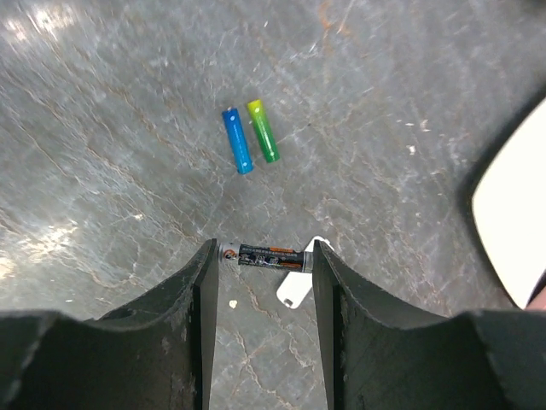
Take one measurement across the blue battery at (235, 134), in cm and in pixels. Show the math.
Physical size ≈ 4.3 cm
Endpoints: (228, 108), (246, 173)
Size in pixels = √((246 - 228)² + (173 - 108)²) = 67 px
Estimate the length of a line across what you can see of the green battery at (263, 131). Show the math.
Physical size ≈ 4.2 cm
Endpoints: (253, 100), (273, 161)
Size in pixels = √((273 - 253)² + (161 - 100)²) = 64 px
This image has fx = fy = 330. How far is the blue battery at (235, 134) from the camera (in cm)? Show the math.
Distance = focal length × physical size / size in pixels = 330 × 4.3 / 67 = 21.2 cm
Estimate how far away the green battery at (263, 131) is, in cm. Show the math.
Distance = focal length × physical size / size in pixels = 330 × 4.2 / 64 = 21.7 cm
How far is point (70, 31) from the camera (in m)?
0.173
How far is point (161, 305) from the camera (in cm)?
7.9
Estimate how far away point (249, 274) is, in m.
0.256
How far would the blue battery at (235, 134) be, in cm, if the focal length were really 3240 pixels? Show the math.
Distance = focal length × physical size / size in pixels = 3240 × 4.3 / 67 = 207.9 cm
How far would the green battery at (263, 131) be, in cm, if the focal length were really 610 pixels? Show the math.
Distance = focal length × physical size / size in pixels = 610 × 4.2 / 64 = 40.0 cm
